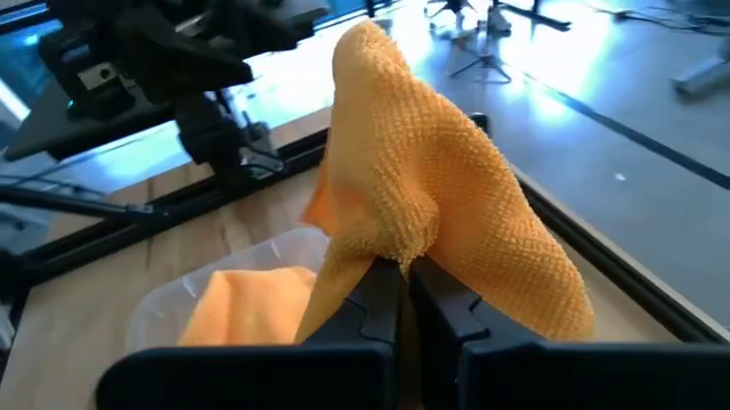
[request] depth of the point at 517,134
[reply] Approx. 209.6 cm
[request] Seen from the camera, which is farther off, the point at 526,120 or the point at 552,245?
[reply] The point at 526,120
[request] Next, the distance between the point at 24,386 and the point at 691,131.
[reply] Approx. 254.1 cm
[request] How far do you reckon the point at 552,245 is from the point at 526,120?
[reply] Approx. 229.8 cm
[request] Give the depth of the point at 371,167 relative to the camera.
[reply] Approx. 10.5 cm
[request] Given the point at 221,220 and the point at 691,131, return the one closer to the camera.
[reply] The point at 221,220
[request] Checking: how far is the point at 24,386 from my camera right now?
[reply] Approx. 46.5 cm
